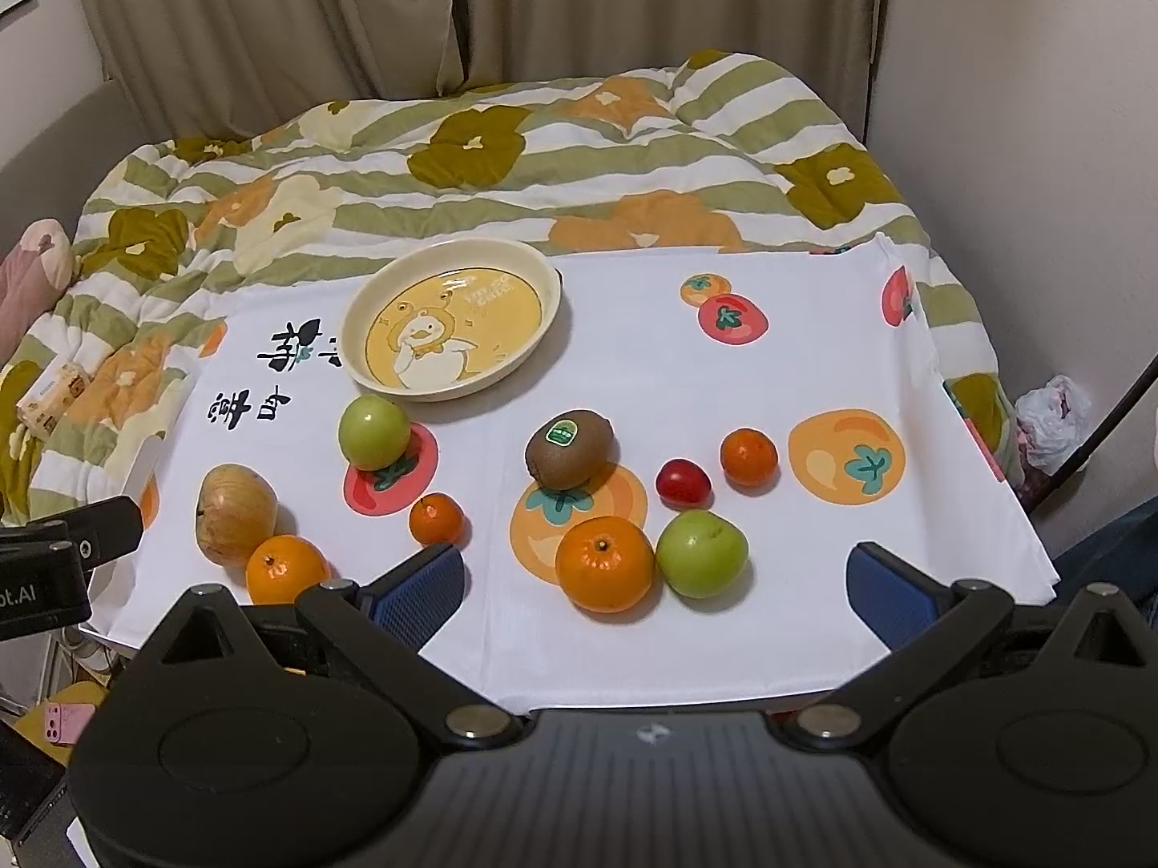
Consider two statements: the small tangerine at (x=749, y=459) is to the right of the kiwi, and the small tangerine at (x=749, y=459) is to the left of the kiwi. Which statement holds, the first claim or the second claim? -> The first claim.
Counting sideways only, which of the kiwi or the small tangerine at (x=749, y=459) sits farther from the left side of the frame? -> The small tangerine.
